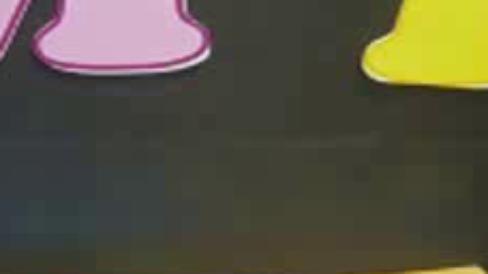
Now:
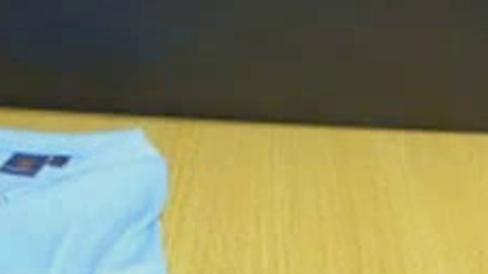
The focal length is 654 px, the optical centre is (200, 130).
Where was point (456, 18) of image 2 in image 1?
[288, 207]
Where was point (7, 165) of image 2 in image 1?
out of view
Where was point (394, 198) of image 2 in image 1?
out of view
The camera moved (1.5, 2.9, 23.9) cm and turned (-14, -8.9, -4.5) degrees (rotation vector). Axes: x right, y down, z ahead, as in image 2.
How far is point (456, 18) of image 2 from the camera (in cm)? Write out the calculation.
In image 1: (288, 207)
Lens distortion: too large to triangulate
Depth ≈ 44.0 cm
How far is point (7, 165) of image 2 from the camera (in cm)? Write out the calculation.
In image 1: out of view, so can't triangulate
Depth ≈ 44.5 cm
